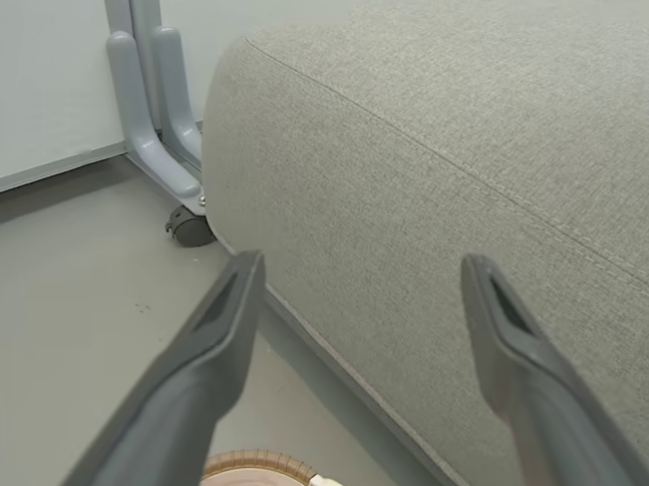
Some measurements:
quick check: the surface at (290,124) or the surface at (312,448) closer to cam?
the surface at (290,124)
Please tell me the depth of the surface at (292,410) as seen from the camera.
523 mm
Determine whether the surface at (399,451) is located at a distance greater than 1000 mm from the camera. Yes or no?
no
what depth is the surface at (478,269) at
97 mm
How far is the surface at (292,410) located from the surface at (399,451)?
120 mm
